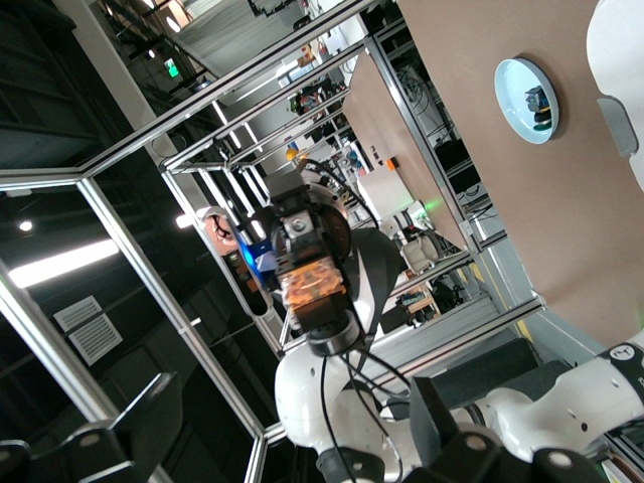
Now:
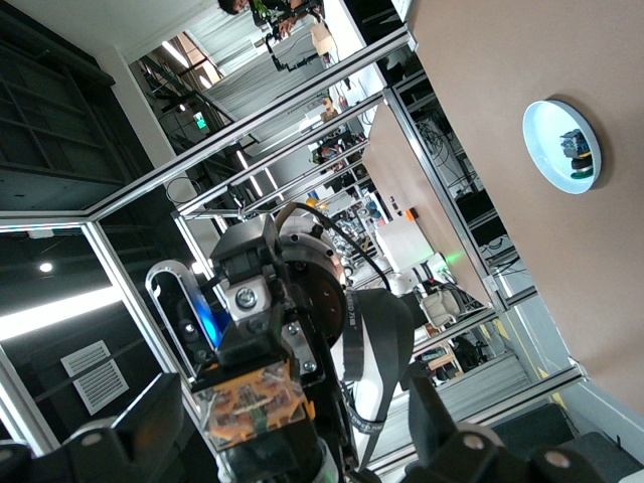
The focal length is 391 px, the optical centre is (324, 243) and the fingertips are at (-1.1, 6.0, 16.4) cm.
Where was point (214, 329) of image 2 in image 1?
[251, 257]
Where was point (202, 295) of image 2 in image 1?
[242, 231]
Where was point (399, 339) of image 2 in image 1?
[388, 266]
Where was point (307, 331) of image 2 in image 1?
[327, 251]
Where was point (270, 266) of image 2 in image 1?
[308, 204]
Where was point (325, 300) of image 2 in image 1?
[336, 231]
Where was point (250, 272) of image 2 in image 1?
[297, 208]
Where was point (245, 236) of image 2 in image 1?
[292, 185]
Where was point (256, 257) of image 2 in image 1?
[300, 198]
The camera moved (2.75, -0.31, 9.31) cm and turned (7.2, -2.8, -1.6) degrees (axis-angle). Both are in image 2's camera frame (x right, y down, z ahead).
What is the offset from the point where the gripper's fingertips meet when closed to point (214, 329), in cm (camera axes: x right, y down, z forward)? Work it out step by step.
Same point in image 1: (251, 257)
Lens distortion: small
Corrected for the turn = (251, 257) rotated by (-7.2, 2.8, 1.6) degrees = (269, 305)
Disparity in x = 269 - 214 = 55 px
Pixels from centre = 269 - 324 = -55 px
Depth = (focal length × move right - pixels from centre × move ahead) / disparity = (391 × 2.75 - (-55) × 9.31) / 55 = (1075.25 - (-512.05)) / 55 = 1587.3 / 55 = 28.9 cm
Right of the camera = (x - centre x) × depth / focal length = (214 - 324) × 28.9 / 391 = -8.1 cm
Down from the camera = (y - centre y) × depth / focal length = (329 - 243) × 28.9 / 391 = 6.4 cm
Offset = (right, down, depth) - fingertips = (-8.1, 6.4, 28.9) - (-1.1, 6.0, 16.4) = (-7.0, 0.4, 12.5) cm
Is that point where the fingertips would close? no
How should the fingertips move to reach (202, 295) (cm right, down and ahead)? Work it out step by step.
Same point in image 1: (242, 231)
Lens distortion: small
Corrected for the turn = (242, 231) rotated by (-7.2, 2.8, 1.6) degrees = (261, 278)
Disparity in x = 261 - 202 = 59 px
Pixels from centre = 261 - 324 = -63 px
Depth = (focal length × move right - pixels from centre × move ahead) / disparity = (391 × 2.75 - (-63) × 9.31) / 59 = (1075.25 - (-586.53)) / 59 = 1661.78 / 59 = 28.2 cm
Right of the camera = (x - centre x) × depth / focal length = (202 - 324) × 28.2 / 391 = -8.8 cm
Down from the camera = (y - centre y) × depth / focal length = (295 - 243) × 28.2 / 391 = 3.8 cm
Offset = (right, down, depth) - fingertips = (-8.8, 3.8, 28.2) - (-1.1, 6.0, 16.4) = (-7.7, -2.2, 11.8) cm
Is that point where the fingertips would close? no
